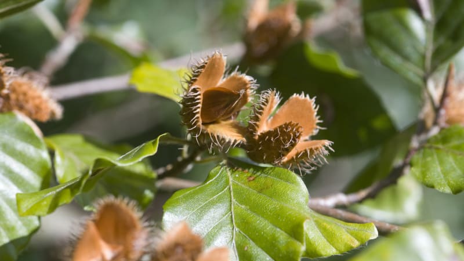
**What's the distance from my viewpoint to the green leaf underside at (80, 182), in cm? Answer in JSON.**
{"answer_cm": 19.4}

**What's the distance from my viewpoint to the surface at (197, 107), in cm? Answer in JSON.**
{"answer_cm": 20.2}

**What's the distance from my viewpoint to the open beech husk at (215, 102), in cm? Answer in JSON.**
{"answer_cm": 20.5}

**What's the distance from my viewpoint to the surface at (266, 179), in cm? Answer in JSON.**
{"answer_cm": 20.6}

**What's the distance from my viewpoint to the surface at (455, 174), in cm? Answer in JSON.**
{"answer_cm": 22.7}

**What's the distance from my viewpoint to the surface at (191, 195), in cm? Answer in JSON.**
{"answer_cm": 20.4}

